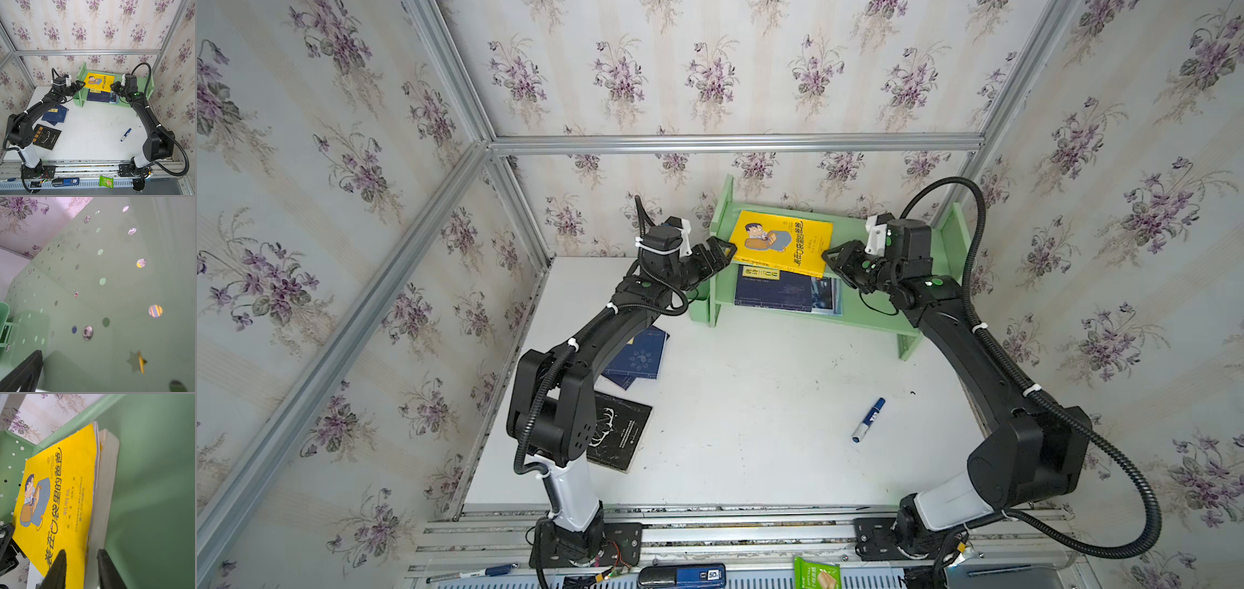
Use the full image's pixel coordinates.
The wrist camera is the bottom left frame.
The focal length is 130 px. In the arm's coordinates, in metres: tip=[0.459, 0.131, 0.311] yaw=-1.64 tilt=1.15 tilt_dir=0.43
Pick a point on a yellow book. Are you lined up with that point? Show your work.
Yellow book: at (62, 497)
Where the gripper would land if lowered straight down: (87, 555)
Gap right in the picture ≈ -0.031 m
Gap up in the picture ≈ 0.052 m
Picture right, in the arm's axes = (cos(yaw), sin(yaw)) = (cos(-1.64), sin(-1.64)) = (-0.069, -0.998)
Picture up, in the arm's axes = (-sin(yaw), cos(yaw)) = (0.998, -0.069)
Move = gap right × picture right + gap up × picture up = -0.031 × (-0.069, -0.998) + 0.052 × (0.998, -0.069) = (0.054, 0.027) m
Target = tip + move = (0.459, 0.131) + (0.054, 0.027) = (0.513, 0.158) m
Distance to move = √(0.054² + 0.027²) = 0.060 m
Lined up (within 0.02 m)? 0.060 ≥ 0.02, so no
